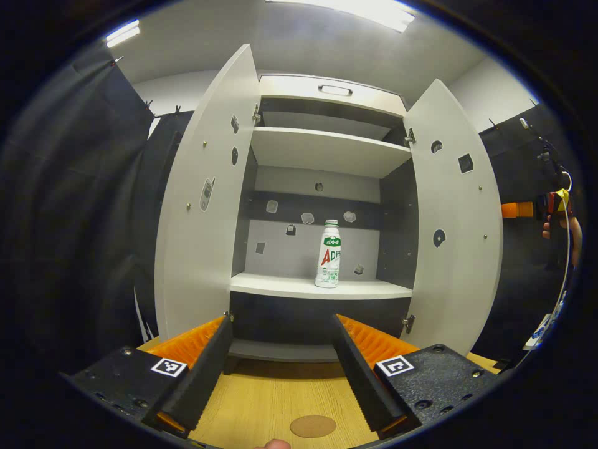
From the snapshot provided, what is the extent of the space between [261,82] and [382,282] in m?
0.889

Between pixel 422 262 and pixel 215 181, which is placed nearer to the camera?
pixel 215 181

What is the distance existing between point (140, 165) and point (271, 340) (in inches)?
45.30

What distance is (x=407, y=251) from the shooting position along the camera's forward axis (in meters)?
0.531

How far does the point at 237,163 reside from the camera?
1.319 feet

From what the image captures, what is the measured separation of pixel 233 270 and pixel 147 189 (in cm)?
78.3

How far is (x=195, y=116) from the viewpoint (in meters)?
0.201

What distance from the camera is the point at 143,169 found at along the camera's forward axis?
80.9 cm

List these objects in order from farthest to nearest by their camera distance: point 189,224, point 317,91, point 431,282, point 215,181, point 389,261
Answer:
point 389,261, point 317,91, point 431,282, point 215,181, point 189,224

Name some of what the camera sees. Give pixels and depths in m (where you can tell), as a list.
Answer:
- round brown disc (313, 427)
- white bottle (328, 253): 0.520 m
- pale cabinet (321, 149): 0.576 m
- wooden table (271, 393)

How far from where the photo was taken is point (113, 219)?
23.82 inches

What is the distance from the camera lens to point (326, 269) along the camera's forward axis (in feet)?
1.697

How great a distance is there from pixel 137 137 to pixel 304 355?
53.28 inches

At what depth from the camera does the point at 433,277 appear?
1.250ft

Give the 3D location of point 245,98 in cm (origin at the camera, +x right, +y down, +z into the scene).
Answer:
(-11.6, -33.5, 36.4)

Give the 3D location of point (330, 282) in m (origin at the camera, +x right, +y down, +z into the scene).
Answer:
(0.087, 0.176, 0.513)

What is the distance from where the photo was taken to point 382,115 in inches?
21.38

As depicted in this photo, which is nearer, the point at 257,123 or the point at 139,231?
the point at 257,123
